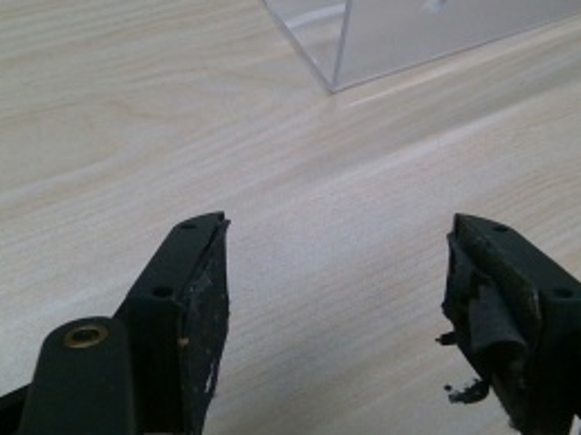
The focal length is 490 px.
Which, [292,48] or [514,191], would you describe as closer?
[514,191]

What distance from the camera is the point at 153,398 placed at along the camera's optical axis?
0.238 ft

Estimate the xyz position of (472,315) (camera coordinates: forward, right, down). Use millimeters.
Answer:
(90, 34, 18)

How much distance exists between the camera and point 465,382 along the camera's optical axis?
0.448ft

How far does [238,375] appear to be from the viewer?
0.441 feet

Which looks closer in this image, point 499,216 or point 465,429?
point 465,429

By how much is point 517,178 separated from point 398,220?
50 mm

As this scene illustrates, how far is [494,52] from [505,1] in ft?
0.078

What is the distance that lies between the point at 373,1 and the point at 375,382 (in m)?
0.118

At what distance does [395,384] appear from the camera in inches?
5.33

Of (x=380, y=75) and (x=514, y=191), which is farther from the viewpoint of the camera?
(x=380, y=75)

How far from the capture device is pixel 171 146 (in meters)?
0.174

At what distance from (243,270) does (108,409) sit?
98 millimetres

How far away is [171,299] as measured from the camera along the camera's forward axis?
0.070m

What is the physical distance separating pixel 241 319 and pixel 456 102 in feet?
0.401

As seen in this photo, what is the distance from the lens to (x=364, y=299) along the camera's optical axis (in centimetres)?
14.8

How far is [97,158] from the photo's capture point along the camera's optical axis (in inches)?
6.68

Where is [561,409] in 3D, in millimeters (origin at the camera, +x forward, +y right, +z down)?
(75, 43, 30)

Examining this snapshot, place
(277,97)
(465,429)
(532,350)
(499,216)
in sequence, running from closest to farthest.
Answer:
(532,350) < (465,429) < (499,216) < (277,97)

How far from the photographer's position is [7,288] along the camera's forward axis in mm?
144

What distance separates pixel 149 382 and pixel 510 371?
58mm

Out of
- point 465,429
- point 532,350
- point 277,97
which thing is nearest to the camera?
point 532,350

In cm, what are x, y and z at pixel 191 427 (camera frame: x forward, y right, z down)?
(7.4, -1.5, 3.2)
